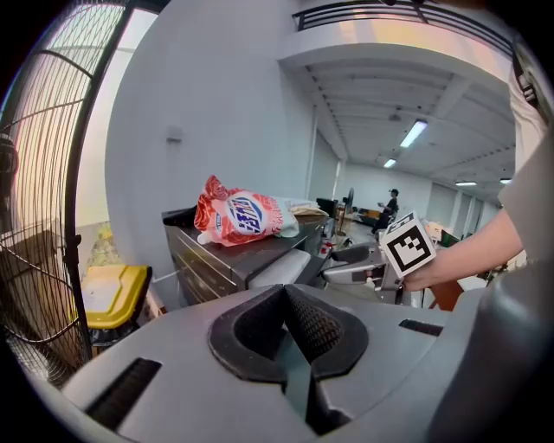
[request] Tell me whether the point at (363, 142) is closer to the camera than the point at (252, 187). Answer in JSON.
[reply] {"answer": false}
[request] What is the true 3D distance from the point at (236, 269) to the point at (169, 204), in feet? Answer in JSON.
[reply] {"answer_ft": 2.5}
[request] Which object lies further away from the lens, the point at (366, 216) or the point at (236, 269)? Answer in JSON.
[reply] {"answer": "point at (366, 216)"}
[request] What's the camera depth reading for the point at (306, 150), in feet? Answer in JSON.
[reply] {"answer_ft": 6.5}
